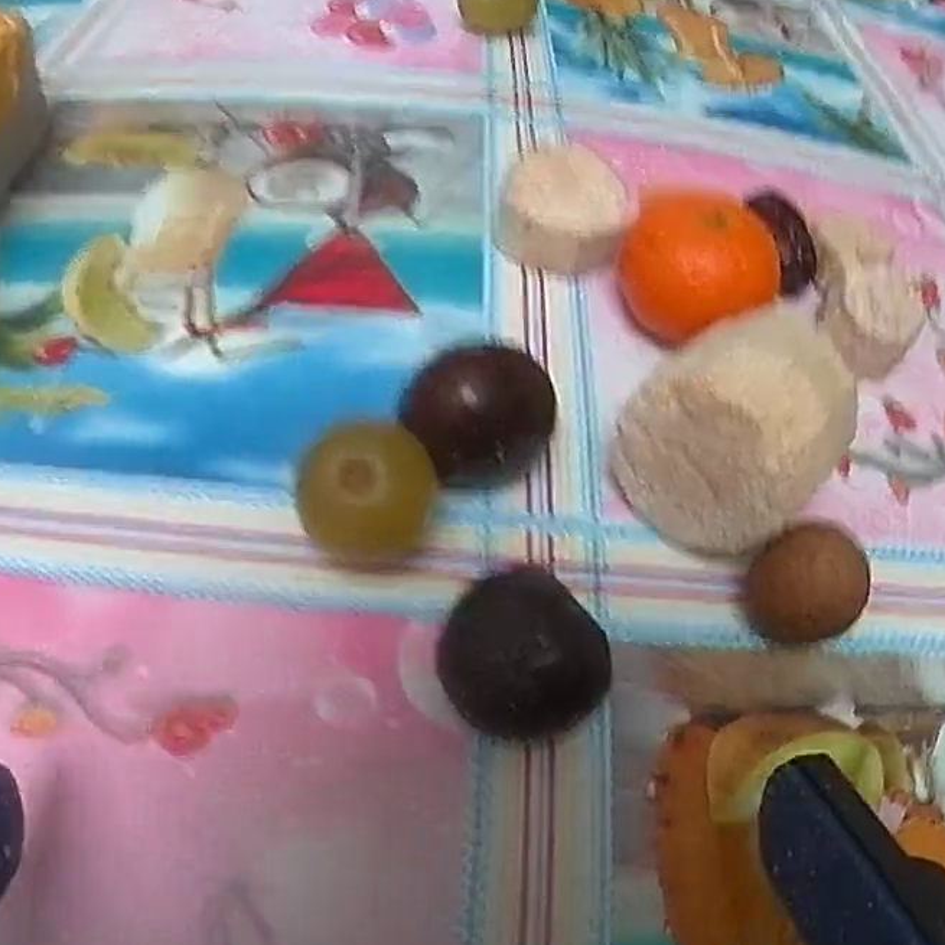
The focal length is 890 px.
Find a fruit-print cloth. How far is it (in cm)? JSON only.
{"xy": [260, 739], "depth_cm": 13.1}
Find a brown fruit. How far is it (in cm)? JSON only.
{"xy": [808, 583], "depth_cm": 13.0}
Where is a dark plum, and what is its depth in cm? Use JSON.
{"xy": [522, 652], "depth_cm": 12.1}
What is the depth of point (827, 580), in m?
0.129
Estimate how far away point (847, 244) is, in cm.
18.8
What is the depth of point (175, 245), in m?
0.192
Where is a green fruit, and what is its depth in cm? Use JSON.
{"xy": [368, 489], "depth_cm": 13.2}
